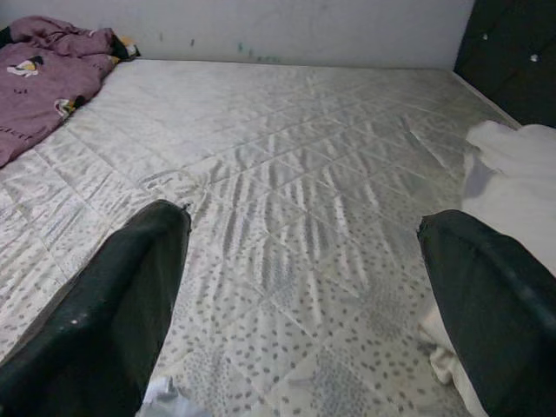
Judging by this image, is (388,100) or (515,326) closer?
(515,326)

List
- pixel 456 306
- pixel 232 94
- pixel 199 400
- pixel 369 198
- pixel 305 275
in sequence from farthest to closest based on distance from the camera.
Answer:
1. pixel 232 94
2. pixel 369 198
3. pixel 305 275
4. pixel 199 400
5. pixel 456 306

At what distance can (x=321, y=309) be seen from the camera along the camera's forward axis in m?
0.49

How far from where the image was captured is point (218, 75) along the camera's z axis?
123.7cm

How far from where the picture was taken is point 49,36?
4.074 ft

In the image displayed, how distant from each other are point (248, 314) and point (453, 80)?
3.951 ft

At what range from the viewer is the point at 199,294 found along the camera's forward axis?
19.83 inches

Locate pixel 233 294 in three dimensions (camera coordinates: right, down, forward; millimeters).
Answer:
(-64, 125, 506)

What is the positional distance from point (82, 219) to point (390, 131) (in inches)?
29.75

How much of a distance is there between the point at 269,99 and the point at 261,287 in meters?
0.72

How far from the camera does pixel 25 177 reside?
72.8 centimetres

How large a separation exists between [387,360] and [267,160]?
1.626 feet

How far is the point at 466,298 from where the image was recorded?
0.08 meters

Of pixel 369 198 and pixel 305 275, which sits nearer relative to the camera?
pixel 305 275

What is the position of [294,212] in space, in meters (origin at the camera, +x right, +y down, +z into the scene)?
(0.031, 0.008, 0.658)

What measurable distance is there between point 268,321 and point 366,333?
132 mm

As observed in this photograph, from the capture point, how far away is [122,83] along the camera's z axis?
1.14 m

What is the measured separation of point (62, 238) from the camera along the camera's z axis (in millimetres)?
588

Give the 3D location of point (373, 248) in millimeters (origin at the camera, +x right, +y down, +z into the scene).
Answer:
(161, 67, 592)

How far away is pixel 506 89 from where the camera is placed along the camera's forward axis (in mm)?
1049

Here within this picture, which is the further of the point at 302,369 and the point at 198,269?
the point at 198,269

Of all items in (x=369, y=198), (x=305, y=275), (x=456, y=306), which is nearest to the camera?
(x=456, y=306)

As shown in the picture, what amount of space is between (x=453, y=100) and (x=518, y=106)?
183mm
